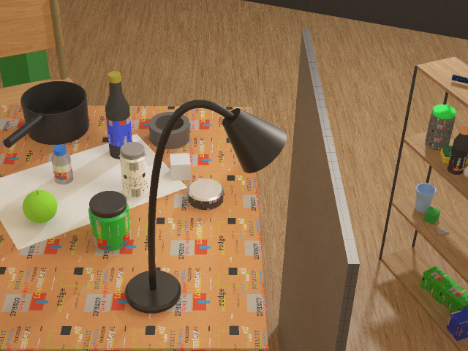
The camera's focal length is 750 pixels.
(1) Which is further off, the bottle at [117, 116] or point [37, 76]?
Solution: point [37, 76]
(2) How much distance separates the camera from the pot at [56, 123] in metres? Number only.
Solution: 1.92
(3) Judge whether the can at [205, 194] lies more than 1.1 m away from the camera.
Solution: Yes
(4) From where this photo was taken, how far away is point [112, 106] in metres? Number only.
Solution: 1.82
